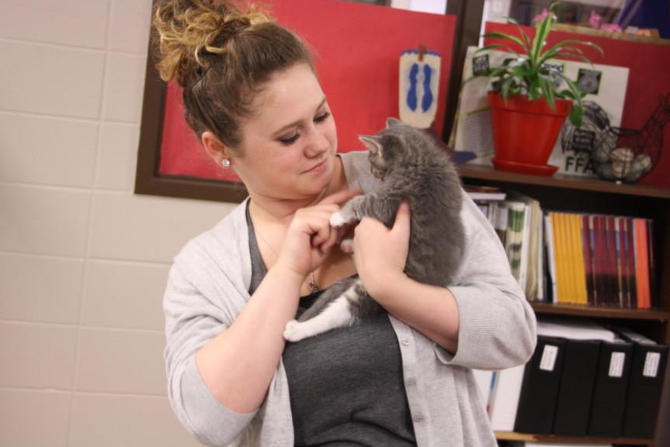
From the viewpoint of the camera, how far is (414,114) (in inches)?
92.3

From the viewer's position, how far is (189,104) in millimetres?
1328

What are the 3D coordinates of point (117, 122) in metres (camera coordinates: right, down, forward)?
(-0.82, -0.38, 2.33)

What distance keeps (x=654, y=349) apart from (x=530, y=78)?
1090mm

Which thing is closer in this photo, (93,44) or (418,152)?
(418,152)

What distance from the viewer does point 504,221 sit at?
2.27m

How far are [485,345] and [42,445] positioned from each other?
2041mm

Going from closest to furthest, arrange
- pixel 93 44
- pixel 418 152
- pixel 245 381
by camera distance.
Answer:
pixel 245 381 → pixel 418 152 → pixel 93 44

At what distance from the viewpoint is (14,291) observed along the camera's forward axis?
2361mm

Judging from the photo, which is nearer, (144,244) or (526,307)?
(526,307)

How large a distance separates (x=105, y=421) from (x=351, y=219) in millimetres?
1724

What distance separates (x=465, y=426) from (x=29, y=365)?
1.87 m

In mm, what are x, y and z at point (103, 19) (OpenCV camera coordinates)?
(-846, -744, 2267)

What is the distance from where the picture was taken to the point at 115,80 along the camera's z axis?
2.30 meters

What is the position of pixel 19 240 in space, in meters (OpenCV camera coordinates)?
(-1.19, 0.06, 2.34)

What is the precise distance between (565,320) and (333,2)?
1538mm

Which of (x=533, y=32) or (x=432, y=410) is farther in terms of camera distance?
(x=533, y=32)

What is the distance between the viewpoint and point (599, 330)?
237 centimetres

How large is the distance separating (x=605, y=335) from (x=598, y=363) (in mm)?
119

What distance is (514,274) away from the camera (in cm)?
226

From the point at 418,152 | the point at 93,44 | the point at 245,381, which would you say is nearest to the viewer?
the point at 245,381

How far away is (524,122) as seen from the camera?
2237mm

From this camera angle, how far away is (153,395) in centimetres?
247
